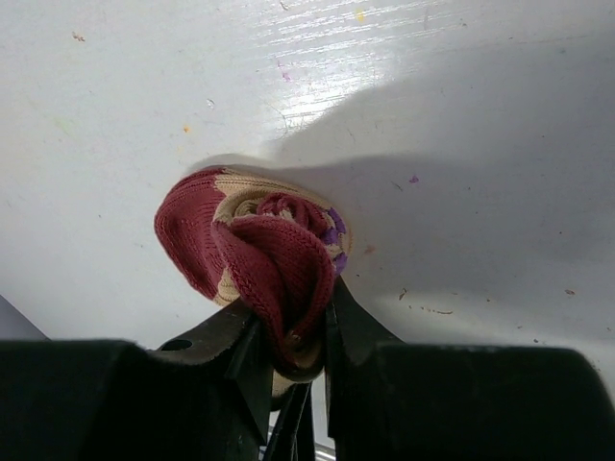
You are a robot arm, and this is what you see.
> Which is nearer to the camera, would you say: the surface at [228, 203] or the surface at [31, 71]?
the surface at [228, 203]
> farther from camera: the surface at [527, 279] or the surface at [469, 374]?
the surface at [527, 279]
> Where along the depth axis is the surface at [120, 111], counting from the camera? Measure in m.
approximately 0.169 m
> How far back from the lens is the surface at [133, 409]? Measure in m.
approximately 0.035 m
